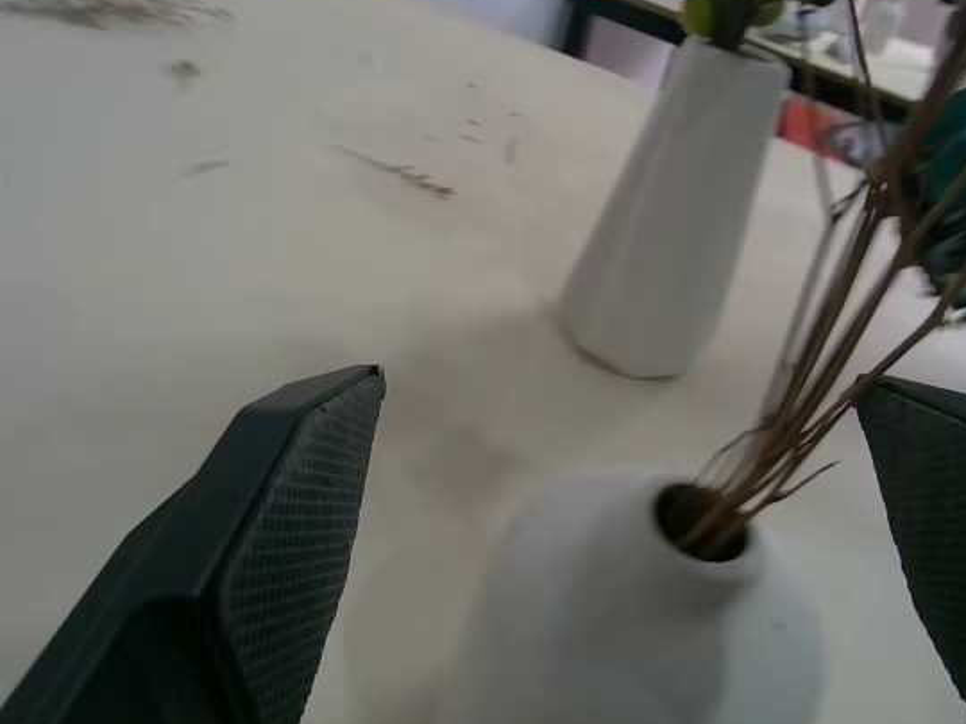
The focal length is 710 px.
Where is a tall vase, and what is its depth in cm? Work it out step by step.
Pixel: (646, 290)
Edge pixels: (611, 366), (757, 60)
Size in the image = √((757 − 611)² + (366 − 60)²) = 339 px
Physical size ≈ 13.7 cm
Distance = focal length × physical size ÷ size in the image = 710 × 13.7 ÷ 339 = 28.7 cm
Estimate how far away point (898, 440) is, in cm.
9.2
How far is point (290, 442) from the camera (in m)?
0.072
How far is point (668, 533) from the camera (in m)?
0.123
